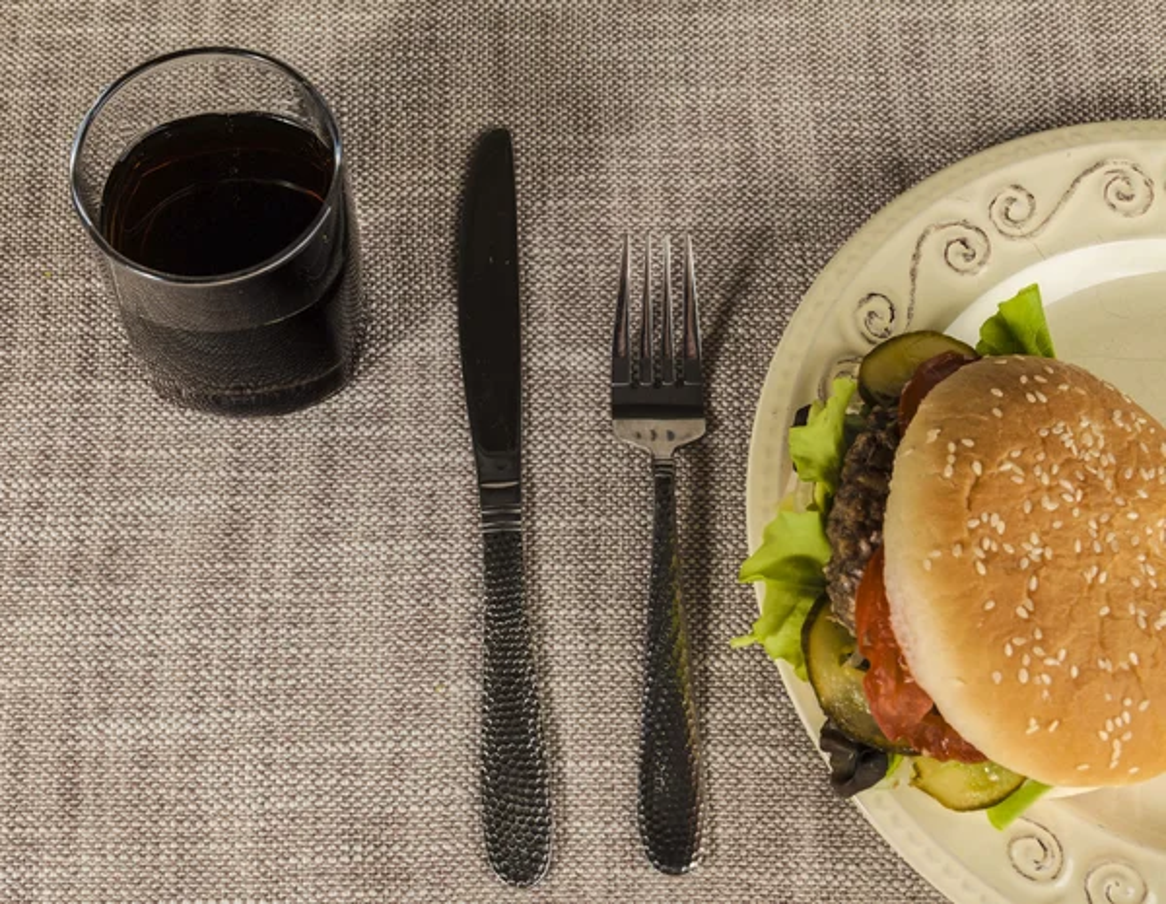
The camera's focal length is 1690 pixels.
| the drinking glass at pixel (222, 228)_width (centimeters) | 7 |
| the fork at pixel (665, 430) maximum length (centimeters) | 19 |
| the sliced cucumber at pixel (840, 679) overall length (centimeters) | 5 |
